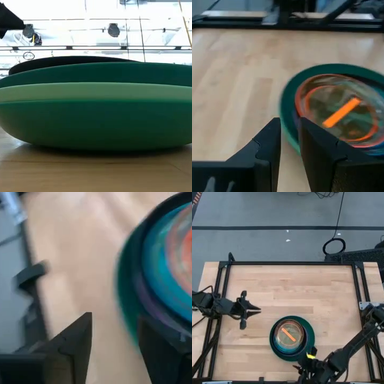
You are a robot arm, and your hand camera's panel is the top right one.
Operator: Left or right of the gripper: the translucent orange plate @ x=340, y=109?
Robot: right
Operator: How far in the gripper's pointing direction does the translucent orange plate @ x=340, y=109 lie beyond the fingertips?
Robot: roughly 17.4 cm
